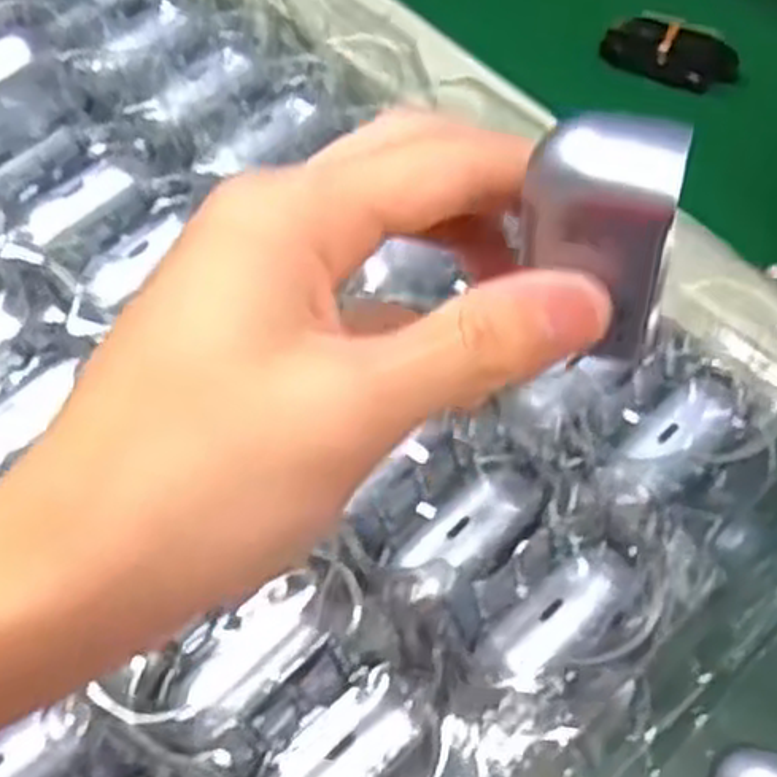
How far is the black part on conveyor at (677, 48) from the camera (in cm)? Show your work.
Edge pixels: (604, 32), (739, 77)
Real span ≈ 6.0 cm
Span in the image = √((739 − 604)² + (77 − 32)²) = 142 px
Focal length ≈ 1140 px
Depth = focal length × real span ÷ span in the image = 1140 × 6.0 ÷ 142 = 48.2 cm
